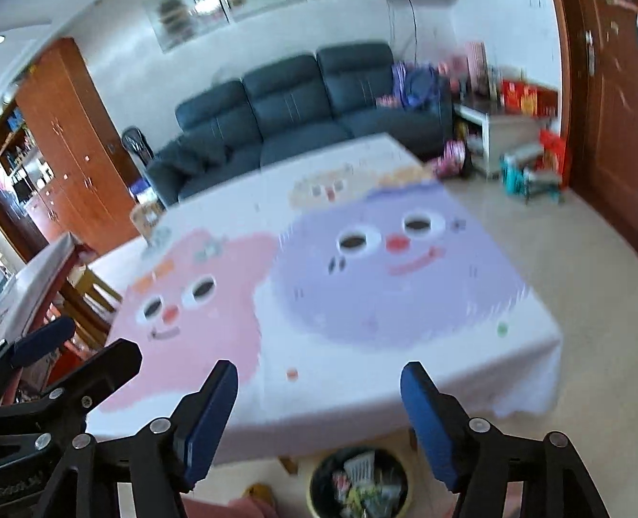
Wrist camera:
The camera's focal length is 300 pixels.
The range from the camera to the bin at [361, 492] is 605 millimetres.
The spot at pixel [339, 259] has a depth from the camera of 430 millimetres.
Measured point to point, the bin at [361, 492] and the spot at pixel [483, 389] are 592 millimetres apart.
Judging by eye, the spot at pixel [324, 115] is 2116 millimetres from the camera.
